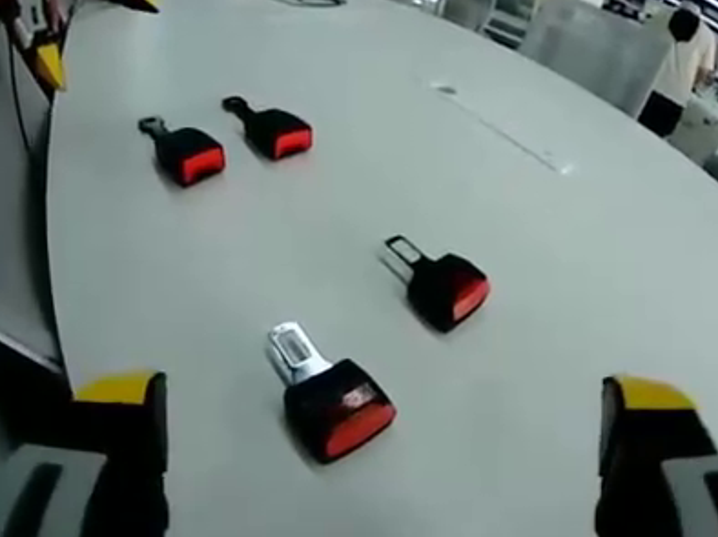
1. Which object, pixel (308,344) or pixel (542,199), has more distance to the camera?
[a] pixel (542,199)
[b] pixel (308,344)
[a]
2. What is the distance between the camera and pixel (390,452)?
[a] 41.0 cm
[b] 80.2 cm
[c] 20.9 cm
[c]
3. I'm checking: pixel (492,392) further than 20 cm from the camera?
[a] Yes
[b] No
[a]
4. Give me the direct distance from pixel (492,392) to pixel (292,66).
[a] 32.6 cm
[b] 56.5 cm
[b]
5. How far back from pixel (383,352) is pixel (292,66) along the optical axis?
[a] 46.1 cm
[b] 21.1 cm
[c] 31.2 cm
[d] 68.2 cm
[c]
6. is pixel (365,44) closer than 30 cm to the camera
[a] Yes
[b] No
[b]
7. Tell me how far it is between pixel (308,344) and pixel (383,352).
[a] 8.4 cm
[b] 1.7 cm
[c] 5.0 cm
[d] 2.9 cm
[c]
